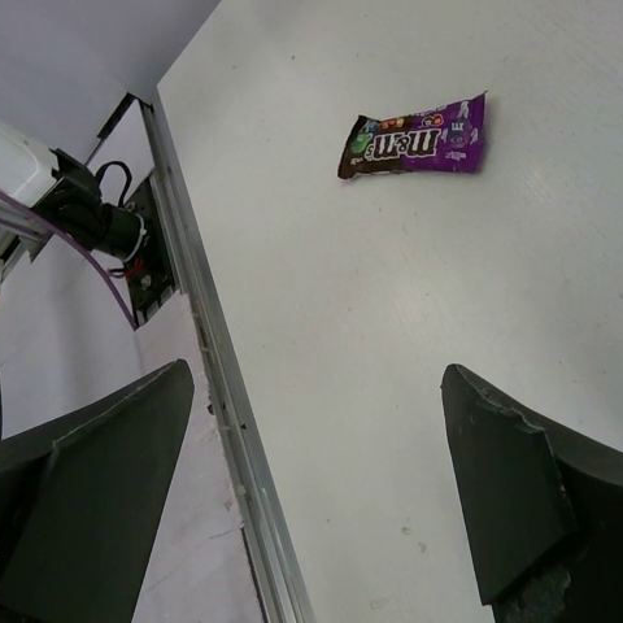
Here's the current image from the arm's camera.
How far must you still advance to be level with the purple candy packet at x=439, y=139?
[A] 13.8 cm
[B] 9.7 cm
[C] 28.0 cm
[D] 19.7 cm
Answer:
C
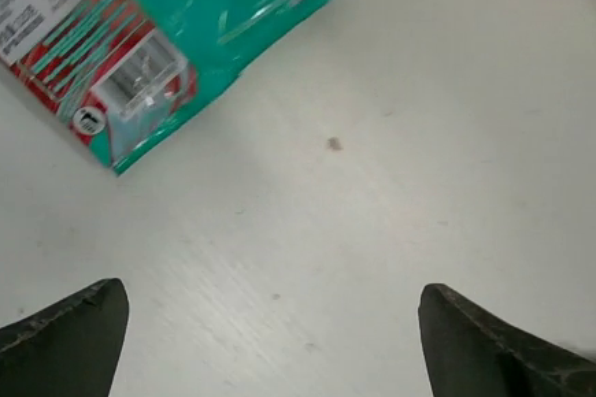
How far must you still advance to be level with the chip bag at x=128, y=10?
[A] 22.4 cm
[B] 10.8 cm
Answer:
B
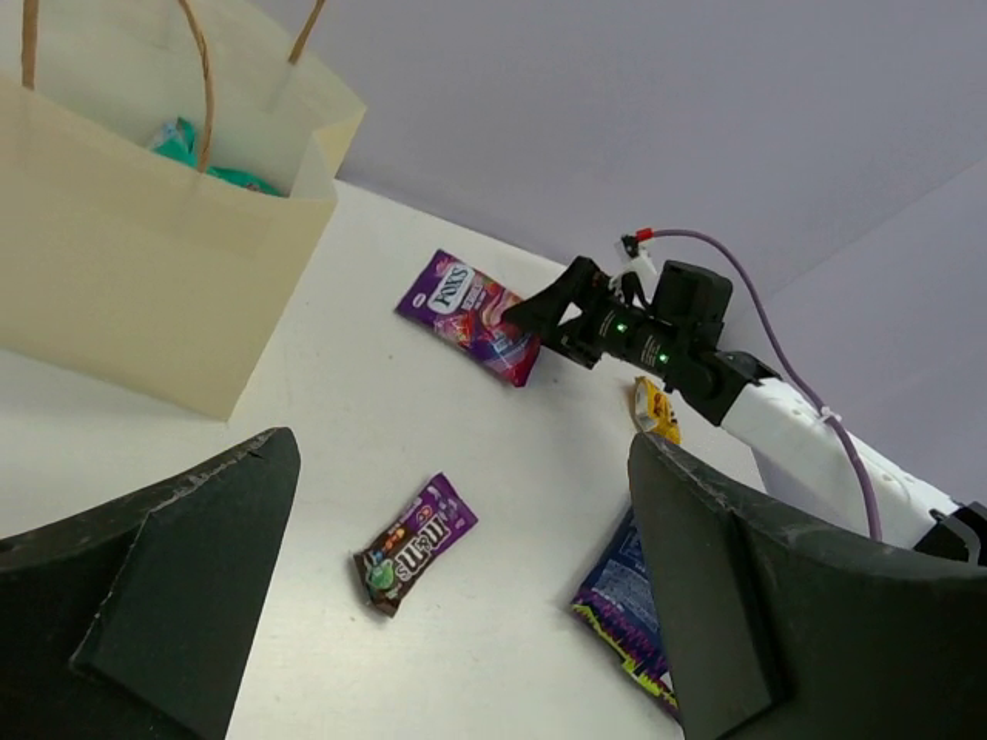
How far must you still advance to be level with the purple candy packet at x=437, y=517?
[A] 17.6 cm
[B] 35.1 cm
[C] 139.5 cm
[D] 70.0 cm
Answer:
A
